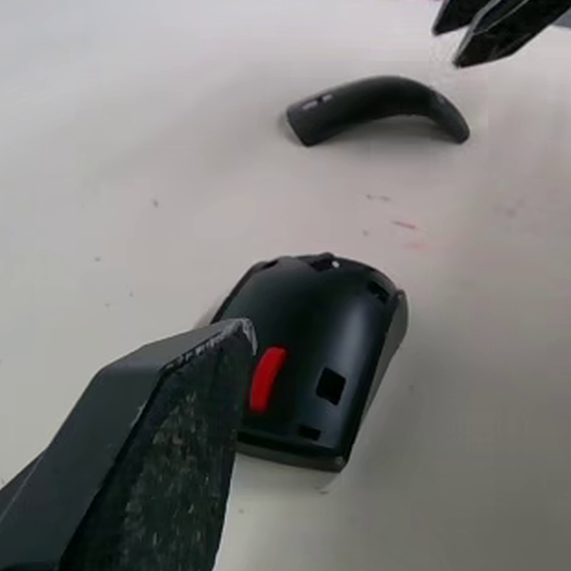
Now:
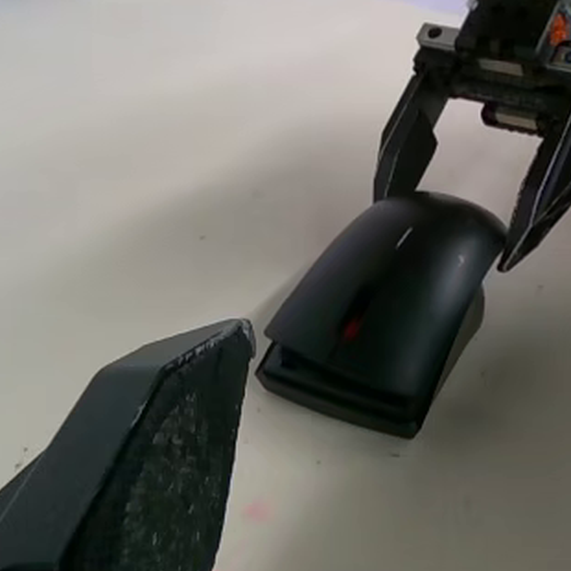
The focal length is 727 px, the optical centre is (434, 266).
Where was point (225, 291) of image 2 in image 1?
[127, 319]
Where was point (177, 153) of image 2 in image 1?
[65, 162]
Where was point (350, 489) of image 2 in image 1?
[277, 535]
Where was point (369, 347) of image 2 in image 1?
[286, 376]
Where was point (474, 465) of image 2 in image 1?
[407, 491]
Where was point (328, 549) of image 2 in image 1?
out of view
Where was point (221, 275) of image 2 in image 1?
[122, 300]
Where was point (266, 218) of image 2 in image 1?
[168, 230]
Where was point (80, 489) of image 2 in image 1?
on the gripper
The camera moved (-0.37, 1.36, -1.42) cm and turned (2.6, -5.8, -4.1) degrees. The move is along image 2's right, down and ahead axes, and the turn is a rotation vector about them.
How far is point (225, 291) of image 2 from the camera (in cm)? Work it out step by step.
In image 1: (127, 319)
Lens distortion: small
Without the rotation = (127, 319) rotated by (-2.6, 5.8, 4.1) degrees = (205, 331)
Shift in y = 331 - 291 = 40 px
Pixels from centre = 331 - 266 = 65 px
Depth = (focal length * move down - pixels from centre * move ahead) / shift = (727 * 1.36 - 65 * (-1.42)) / 40 = (988.72 - (-92.3)) / 40 = 1081.02 / 40 = 27.0 cm
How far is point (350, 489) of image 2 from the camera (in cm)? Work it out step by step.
In image 1: (277, 535)
Lens distortion: small
Without the rotation = (277, 535) rotated by (-2.6, 5.8, 4.1) degrees = (331, 559)
Shift in y = 559 - 489 = 70 px
Pixels from centre = 559 - 266 = 293 px
Depth = (focal length * move down - pixels from centre * move ahead) / shift = (727 * 1.36 - 293 * (-1.42)) / 70 = (988.72 - (-416.06)) / 70 = 1404.78 / 70 = 20.1 cm
